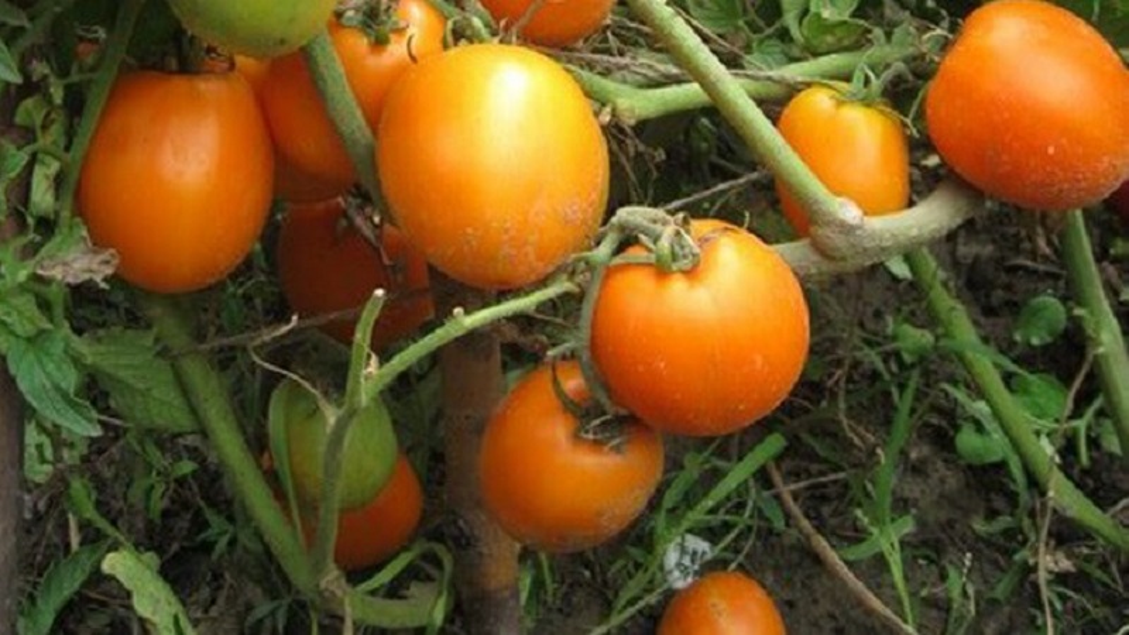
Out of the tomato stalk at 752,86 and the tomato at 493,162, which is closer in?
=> Looks like the tomato.
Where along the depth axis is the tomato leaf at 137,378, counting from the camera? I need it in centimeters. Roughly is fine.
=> 84 centimeters, roughly.
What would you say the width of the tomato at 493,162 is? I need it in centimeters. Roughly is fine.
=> Something like 6 centimeters.
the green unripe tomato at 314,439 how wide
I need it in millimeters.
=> Somewhere near 44 millimeters.
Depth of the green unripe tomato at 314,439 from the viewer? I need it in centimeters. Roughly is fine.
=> I'd say 86 centimeters.
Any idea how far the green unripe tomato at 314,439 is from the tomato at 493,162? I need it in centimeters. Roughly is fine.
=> About 14 centimeters apart.
